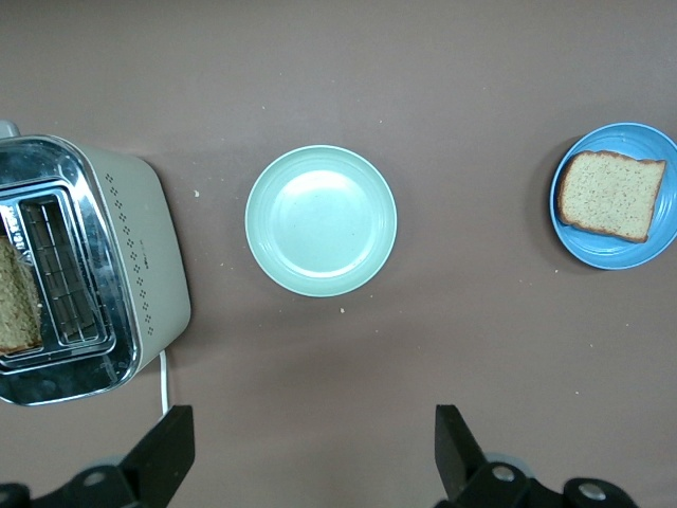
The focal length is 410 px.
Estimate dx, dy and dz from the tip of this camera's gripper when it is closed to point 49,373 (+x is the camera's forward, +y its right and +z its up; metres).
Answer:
(0.221, -0.267, -0.046)

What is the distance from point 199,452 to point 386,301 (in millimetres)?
353

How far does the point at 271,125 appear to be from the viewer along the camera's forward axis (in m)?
0.543

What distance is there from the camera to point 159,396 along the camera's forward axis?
58.1 cm

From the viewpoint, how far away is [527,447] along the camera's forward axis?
0.621 meters

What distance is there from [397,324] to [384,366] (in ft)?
0.214

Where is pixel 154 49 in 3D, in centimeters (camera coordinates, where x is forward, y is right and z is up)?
(52.4, -24.1, 27.0)

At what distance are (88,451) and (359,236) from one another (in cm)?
49.8

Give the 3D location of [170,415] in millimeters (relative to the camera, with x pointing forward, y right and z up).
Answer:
(140, -59, -54)

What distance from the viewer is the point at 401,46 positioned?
537 mm

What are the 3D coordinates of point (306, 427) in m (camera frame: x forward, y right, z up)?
(0.600, -0.052, -0.247)

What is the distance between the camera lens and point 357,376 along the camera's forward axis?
593 mm

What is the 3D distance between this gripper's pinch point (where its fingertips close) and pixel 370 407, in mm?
467

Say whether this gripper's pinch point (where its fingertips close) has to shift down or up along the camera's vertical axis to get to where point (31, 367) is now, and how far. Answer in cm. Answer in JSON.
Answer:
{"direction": "down", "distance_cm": 4.1}

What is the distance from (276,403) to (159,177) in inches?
13.99

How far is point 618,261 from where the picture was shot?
22.39 inches

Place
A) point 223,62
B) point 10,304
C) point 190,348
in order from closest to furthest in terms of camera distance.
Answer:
1. point 10,304
2. point 223,62
3. point 190,348

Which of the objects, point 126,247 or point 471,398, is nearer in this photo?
point 126,247

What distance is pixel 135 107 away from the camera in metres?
0.532

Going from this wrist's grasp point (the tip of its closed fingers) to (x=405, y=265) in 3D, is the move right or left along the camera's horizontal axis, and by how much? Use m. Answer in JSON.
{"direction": "right", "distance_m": 0.100}

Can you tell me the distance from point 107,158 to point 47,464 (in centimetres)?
47.2

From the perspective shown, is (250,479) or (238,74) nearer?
(238,74)

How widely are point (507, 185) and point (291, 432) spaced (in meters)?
0.469

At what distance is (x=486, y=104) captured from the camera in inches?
21.72

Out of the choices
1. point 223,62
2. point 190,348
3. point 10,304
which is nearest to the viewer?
point 10,304

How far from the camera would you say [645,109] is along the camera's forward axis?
22.14 inches

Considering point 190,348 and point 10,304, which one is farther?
point 190,348
